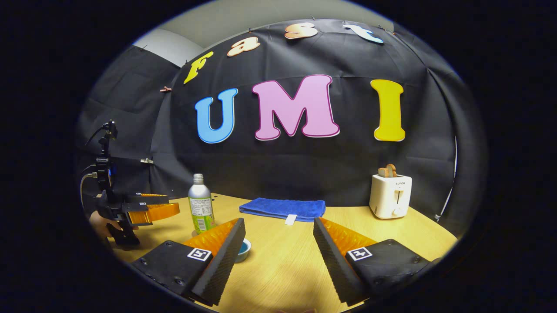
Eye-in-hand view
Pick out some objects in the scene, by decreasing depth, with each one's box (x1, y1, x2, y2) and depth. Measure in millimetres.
1. blue letter U: [195, 88, 238, 143], 772 mm
2. pink letter M: [252, 74, 339, 140], 534 mm
3. blue towel: [239, 198, 325, 222], 531 mm
4. bread slice: [378, 168, 390, 178], 425 mm
5. yellow letter I: [370, 80, 405, 141], 417 mm
6. white toaster: [369, 174, 412, 219], 325 mm
7. silver green bottle: [188, 173, 216, 234], 300 mm
8. small bowl: [235, 238, 252, 263], 237 mm

